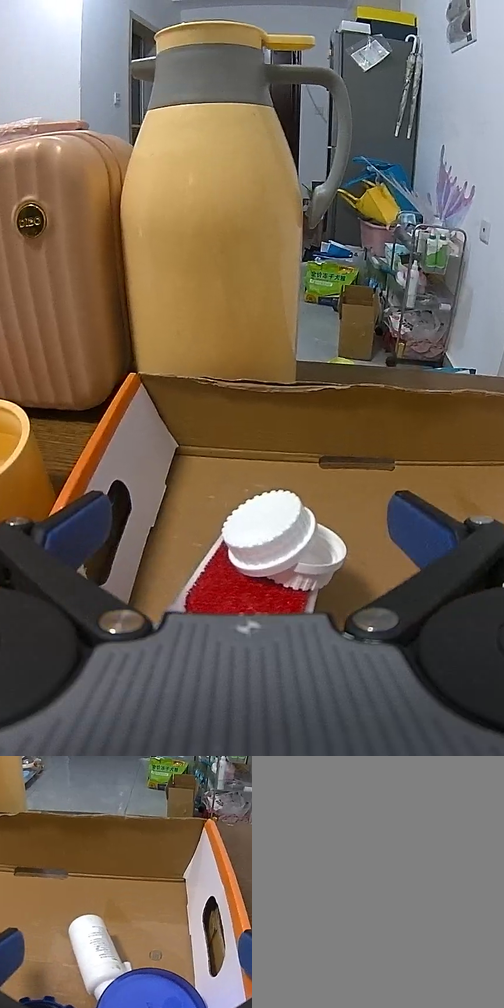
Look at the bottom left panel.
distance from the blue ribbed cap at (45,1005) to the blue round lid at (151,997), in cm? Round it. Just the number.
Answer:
6
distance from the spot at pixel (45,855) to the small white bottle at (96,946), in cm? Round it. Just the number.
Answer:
14
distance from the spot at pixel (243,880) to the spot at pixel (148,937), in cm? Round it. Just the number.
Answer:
13
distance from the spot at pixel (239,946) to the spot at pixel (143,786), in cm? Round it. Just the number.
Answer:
274
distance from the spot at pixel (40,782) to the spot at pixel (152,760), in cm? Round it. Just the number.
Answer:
107
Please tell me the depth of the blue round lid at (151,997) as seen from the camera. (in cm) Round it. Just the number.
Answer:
18
